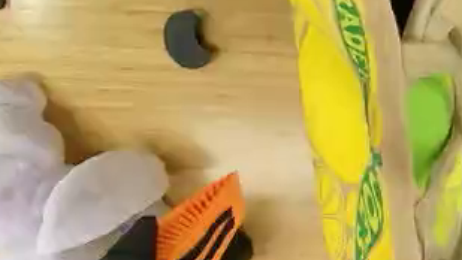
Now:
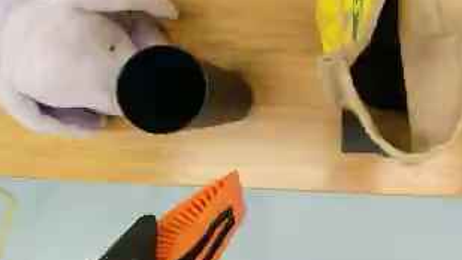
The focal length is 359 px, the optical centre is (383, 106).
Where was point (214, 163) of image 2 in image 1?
out of view
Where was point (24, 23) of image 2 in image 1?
out of view
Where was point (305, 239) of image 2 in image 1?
out of view
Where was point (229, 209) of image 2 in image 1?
on the gripper
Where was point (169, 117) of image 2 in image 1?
out of view
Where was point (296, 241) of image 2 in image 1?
out of view
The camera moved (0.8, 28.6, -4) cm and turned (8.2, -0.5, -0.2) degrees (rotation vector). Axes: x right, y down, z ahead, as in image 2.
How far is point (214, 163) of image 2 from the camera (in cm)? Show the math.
Same point in image 1: out of view, so can't triangulate
Depth by eye ≈ 51.1 cm
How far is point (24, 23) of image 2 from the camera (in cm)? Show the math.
Same point in image 1: out of view, so can't triangulate
Depth by eye ≈ 34.2 cm
